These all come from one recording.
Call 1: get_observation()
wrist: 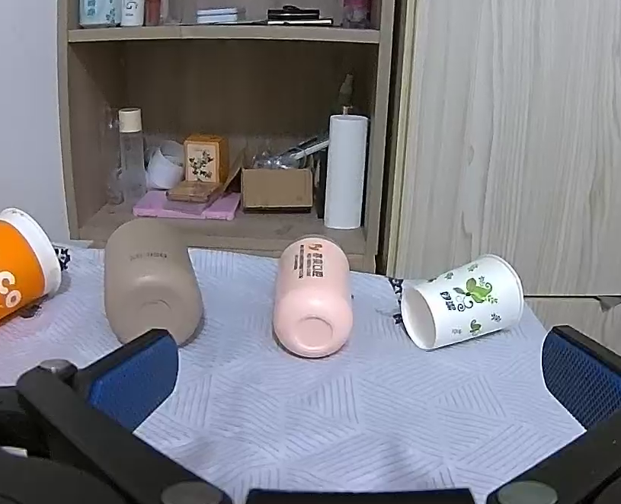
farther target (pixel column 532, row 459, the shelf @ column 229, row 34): shelf @ column 229, row 34
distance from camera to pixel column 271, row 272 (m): 0.536
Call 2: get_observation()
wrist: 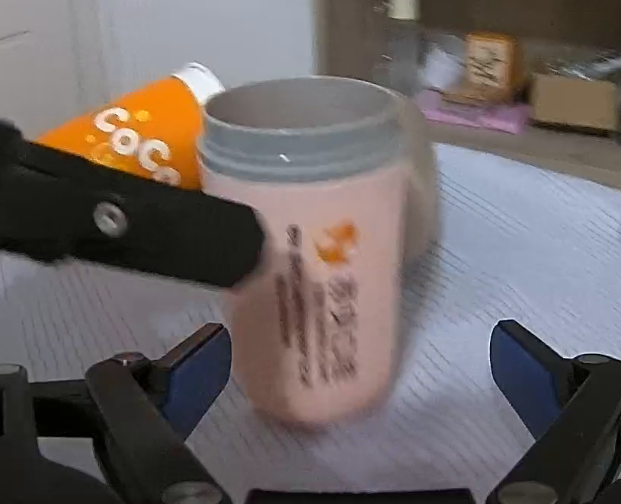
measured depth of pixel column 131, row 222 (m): 0.090
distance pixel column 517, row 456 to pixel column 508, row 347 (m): 0.085
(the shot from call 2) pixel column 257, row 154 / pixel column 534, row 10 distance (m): 0.812
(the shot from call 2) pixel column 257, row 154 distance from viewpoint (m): 0.143
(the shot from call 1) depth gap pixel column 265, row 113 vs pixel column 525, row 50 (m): 0.385
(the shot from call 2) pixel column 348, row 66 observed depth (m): 0.765
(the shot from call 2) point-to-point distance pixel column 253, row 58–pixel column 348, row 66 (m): 0.506
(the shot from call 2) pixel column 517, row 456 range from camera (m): 0.179
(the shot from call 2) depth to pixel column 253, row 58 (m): 1.207
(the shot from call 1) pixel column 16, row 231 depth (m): 0.441
